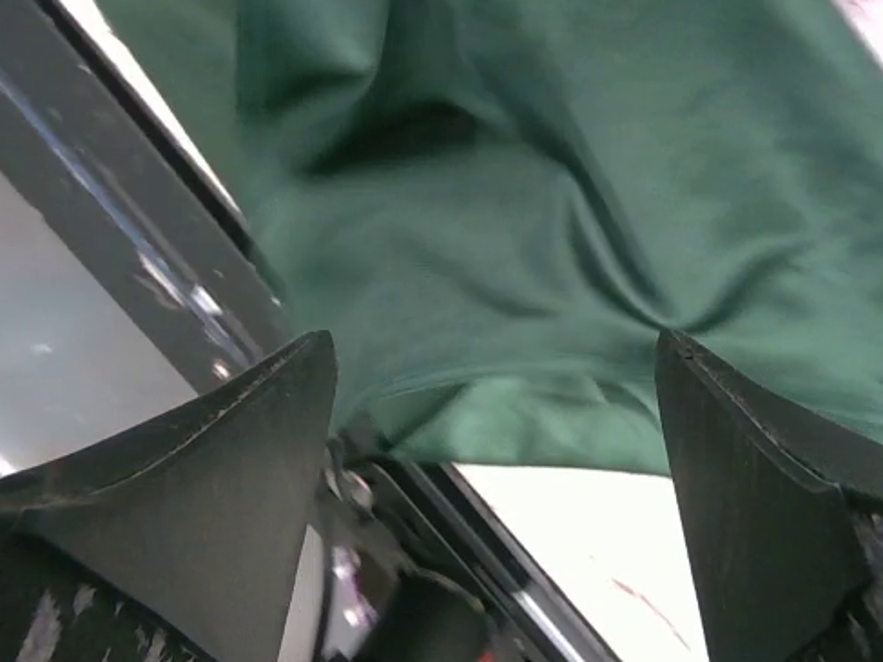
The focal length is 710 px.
Input: lateral offset of the cloth at pixel column 550, row 113 from the end effector's fingertips. In cm, please. Return JSON. Use signs: + is right.
Output: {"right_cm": 1.6}
Input: What forward distance along the gripper's pointing direction separates the fingertips from the cloth at pixel column 550, row 113, in cm? Return JSON.
Output: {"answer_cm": 10.1}
